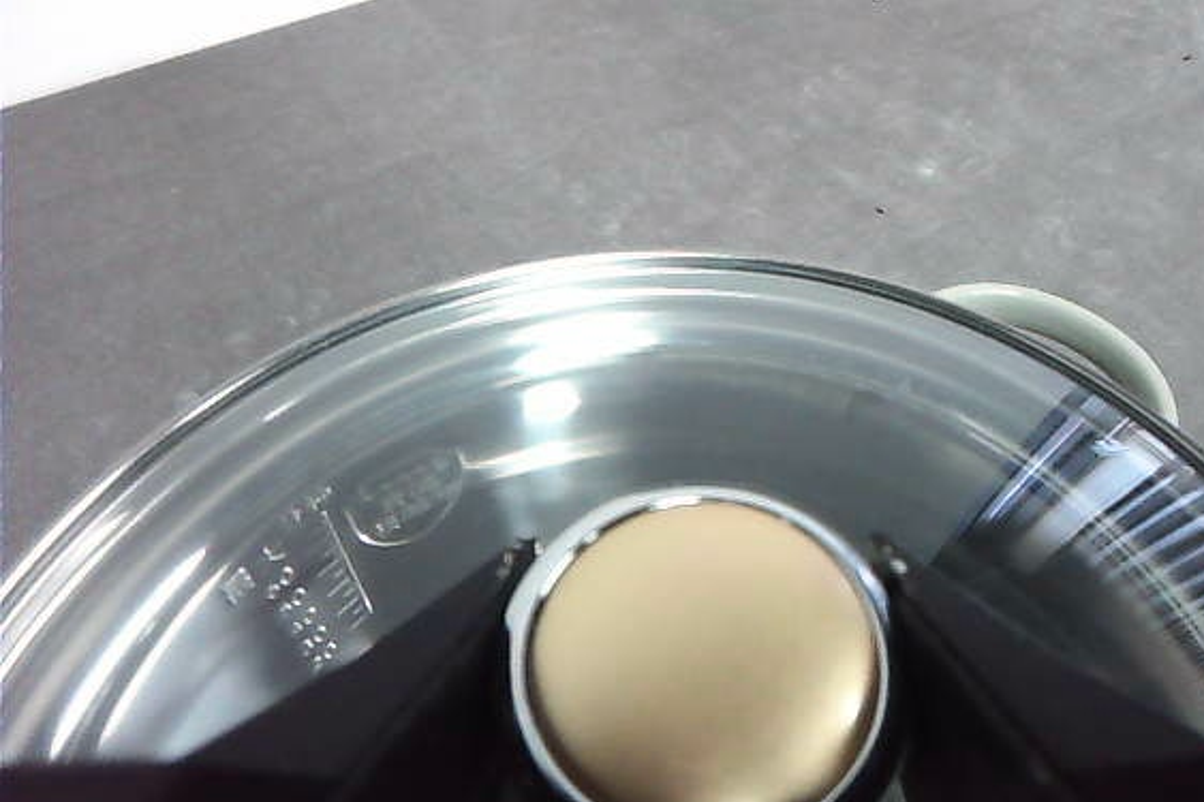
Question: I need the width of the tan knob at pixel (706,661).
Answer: 40 millimetres.

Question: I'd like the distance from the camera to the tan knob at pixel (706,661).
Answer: 112 millimetres.

